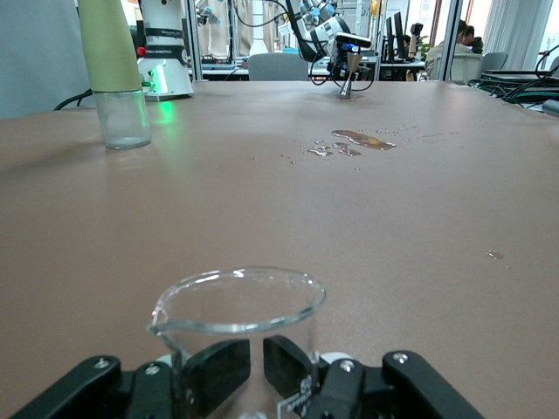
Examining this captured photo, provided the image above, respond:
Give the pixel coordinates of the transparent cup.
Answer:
[236,302]

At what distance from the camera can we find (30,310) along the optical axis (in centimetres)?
20.1

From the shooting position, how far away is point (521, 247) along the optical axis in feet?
0.84

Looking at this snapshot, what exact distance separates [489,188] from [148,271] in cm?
35.3

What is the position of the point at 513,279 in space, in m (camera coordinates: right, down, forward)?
(0.154, 0.046, 0.222)

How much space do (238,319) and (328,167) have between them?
11.45 inches

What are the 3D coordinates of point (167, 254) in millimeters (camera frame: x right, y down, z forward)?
(-86, 33, 255)

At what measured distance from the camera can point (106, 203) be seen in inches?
13.39

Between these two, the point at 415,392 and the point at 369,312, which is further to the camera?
the point at 369,312

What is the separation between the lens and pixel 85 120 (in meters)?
0.74

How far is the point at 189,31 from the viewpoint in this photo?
159.5cm

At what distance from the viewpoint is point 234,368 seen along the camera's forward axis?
11.0 centimetres

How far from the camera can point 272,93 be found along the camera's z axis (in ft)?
3.75

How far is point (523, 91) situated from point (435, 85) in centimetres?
38.8

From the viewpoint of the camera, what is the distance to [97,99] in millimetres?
496

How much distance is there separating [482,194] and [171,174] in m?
0.35

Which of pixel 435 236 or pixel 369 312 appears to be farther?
pixel 435 236
